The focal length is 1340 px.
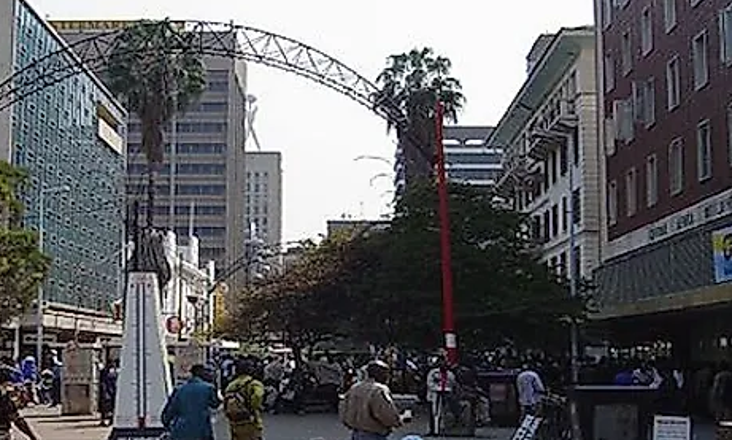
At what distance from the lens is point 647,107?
4537cm

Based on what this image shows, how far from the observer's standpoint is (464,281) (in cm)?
3953

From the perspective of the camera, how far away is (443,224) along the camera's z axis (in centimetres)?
2939

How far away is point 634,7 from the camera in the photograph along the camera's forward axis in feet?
156

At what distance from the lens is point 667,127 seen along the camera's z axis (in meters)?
43.0

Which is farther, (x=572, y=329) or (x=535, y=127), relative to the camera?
(x=535, y=127)

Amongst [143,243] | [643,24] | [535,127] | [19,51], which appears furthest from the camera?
[535,127]

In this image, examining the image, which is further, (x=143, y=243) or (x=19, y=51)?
(x=19, y=51)

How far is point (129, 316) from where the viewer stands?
23.1 metres

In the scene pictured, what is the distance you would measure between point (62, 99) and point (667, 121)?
34.9m

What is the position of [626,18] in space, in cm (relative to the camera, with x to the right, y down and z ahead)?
(936, -725, 4856)

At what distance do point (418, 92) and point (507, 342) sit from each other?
77.2 ft

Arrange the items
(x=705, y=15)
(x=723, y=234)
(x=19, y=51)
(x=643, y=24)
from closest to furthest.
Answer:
(x=723, y=234)
(x=705, y=15)
(x=643, y=24)
(x=19, y=51)

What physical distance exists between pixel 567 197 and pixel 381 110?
108 ft

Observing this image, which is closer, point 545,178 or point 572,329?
point 572,329

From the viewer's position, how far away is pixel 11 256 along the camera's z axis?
33.0 meters

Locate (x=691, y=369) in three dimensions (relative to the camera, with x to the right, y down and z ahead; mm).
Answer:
(10110, 4644, 41793)

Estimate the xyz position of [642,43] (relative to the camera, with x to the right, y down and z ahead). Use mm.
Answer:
(9482, -6050, 46354)

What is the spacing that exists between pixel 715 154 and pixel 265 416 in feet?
48.7

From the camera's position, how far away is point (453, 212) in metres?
41.3

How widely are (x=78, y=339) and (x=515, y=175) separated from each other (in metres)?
25.9

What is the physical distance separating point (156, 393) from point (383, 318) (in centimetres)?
1879

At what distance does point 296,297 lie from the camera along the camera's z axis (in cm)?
4456
